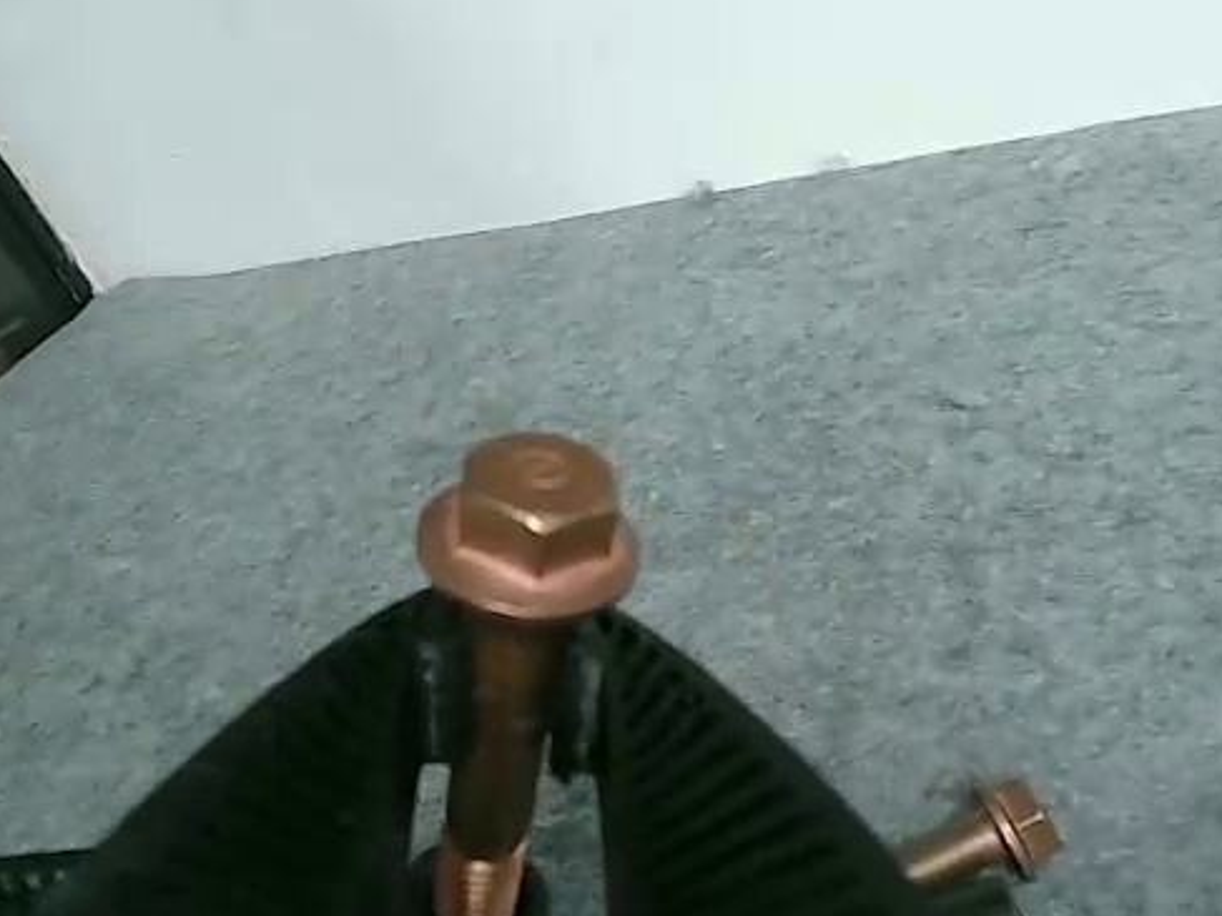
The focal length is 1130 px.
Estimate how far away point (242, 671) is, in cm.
35.7
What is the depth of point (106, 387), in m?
0.61
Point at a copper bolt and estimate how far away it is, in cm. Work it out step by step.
Location: (1012, 834)
Edge pixels: (925, 836), (1055, 826)
Apparent size = √((1055 - 925)² + (836 - 826)²) = 130 px
Physical size ≈ 2.3 cm
Distance = focal length × physical size / apparent size = 1130 × 2.3 / 130 = 20.0 cm
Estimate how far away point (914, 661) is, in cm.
25.9
